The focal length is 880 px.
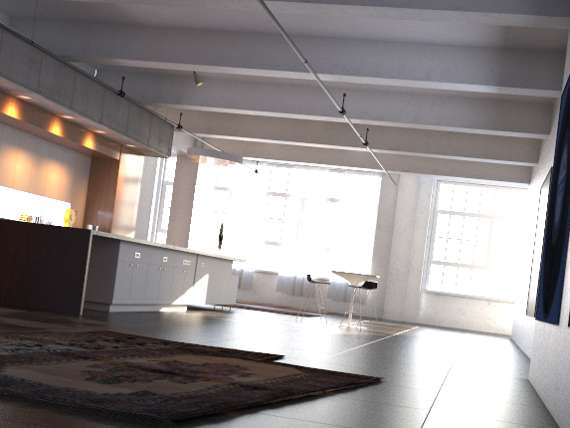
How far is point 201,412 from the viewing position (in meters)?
3.86

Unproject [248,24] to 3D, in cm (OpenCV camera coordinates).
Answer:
(-49, -250, 1182)

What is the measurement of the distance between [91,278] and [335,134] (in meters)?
7.90

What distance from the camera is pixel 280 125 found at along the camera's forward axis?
18006 mm

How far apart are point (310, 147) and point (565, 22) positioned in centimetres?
1236

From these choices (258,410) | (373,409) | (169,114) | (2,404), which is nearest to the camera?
(2,404)

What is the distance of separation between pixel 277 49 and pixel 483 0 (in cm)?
400

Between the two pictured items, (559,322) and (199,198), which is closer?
(559,322)

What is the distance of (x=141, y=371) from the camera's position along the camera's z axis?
5029mm

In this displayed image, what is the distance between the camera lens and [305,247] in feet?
76.3

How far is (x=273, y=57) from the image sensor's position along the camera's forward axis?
12072 mm

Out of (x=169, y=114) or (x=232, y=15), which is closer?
(x=232, y=15)

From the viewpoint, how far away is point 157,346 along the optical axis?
270 inches

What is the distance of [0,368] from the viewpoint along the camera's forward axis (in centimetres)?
445

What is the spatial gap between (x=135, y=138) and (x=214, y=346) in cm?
825

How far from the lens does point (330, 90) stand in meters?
14.9

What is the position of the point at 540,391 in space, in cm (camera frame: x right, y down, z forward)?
(199, 138, 677)

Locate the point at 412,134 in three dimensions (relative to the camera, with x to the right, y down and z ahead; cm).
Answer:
(250, -155, 1739)

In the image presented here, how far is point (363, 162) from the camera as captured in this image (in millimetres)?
20448

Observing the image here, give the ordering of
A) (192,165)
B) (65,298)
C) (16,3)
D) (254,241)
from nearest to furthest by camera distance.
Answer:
(65,298)
(16,3)
(192,165)
(254,241)

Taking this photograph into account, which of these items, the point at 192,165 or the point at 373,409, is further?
the point at 192,165

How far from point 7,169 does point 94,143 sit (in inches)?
73.4

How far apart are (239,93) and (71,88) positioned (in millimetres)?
3335
